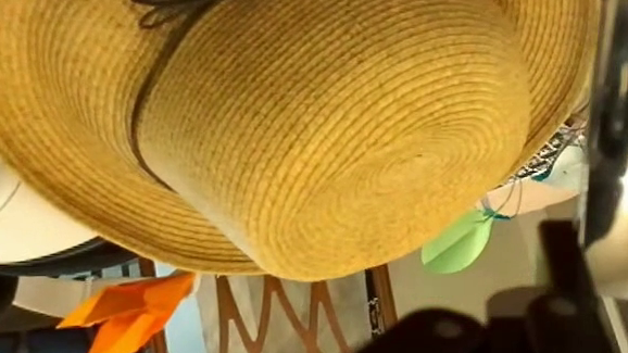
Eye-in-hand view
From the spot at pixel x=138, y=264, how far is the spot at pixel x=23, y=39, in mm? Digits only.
183

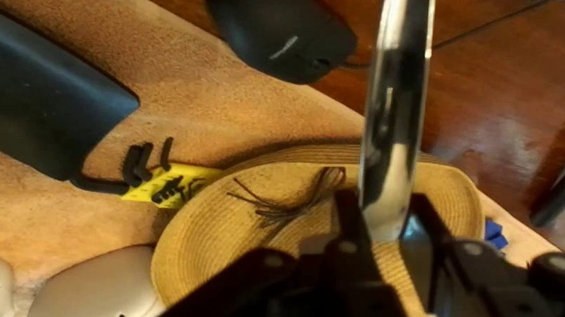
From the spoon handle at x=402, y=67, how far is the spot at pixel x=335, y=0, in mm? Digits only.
192

